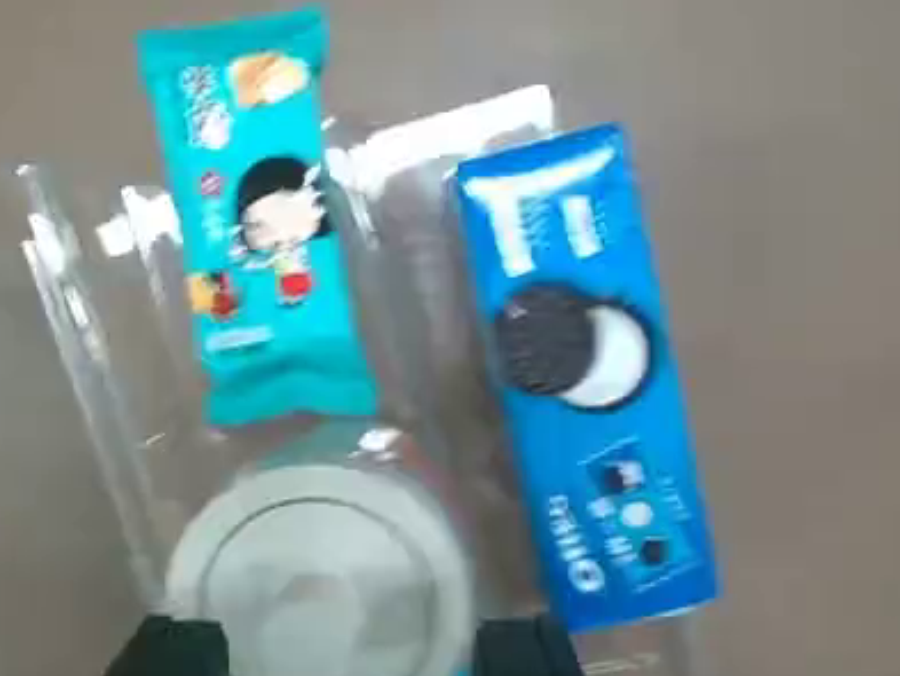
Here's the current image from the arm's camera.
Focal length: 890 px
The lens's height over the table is 15 inches.
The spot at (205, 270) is 5 inches above the table.
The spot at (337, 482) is 7 inches above the table.
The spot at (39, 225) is 0 inches above the table.
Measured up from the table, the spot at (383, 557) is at 7 inches.
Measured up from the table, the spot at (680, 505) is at 3 inches.
